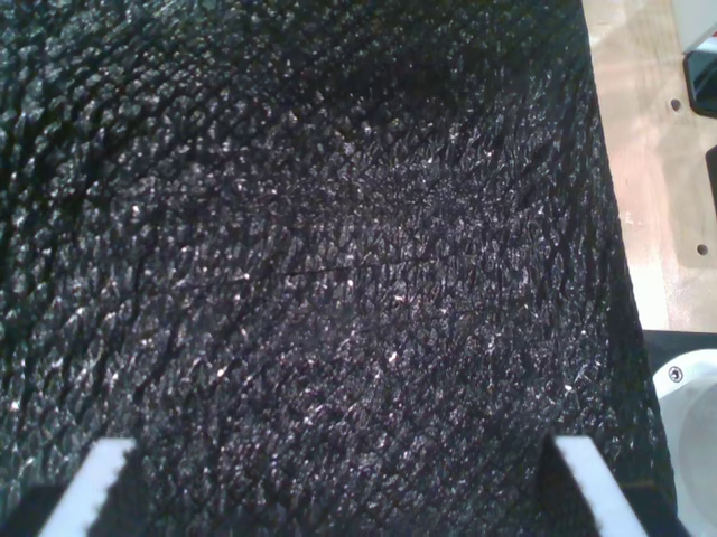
* **viewer distance to the surface at (529, 378):** 27 cm
* **viewer distance to the surface at (695, 348):** 39 cm
* **viewer distance to the surface at (606, 382):** 28 cm
* **viewer distance to the surface at (151, 425):** 23 cm
* **viewer distance to the surface at (133, 223):** 26 cm
